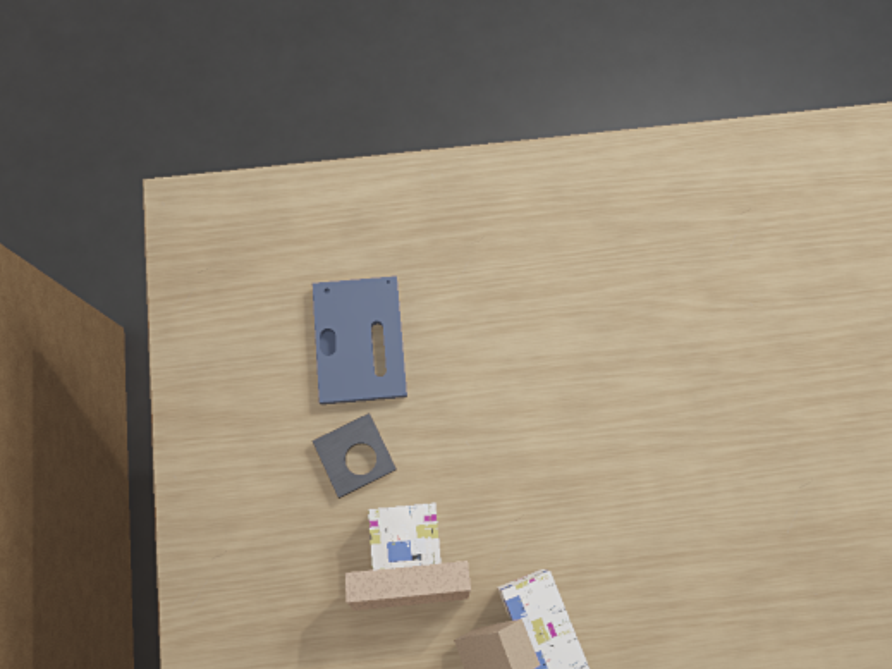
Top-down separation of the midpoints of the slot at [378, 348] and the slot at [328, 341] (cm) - 6 cm
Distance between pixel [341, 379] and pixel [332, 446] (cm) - 8 cm
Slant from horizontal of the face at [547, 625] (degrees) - 0°
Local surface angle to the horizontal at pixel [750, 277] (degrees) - 0°
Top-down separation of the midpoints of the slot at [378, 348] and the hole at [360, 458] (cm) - 13 cm
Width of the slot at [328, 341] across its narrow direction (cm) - 2 cm
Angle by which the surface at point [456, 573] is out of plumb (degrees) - 79°
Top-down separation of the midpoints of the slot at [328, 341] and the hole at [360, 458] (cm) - 14 cm
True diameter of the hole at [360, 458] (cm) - 4 cm
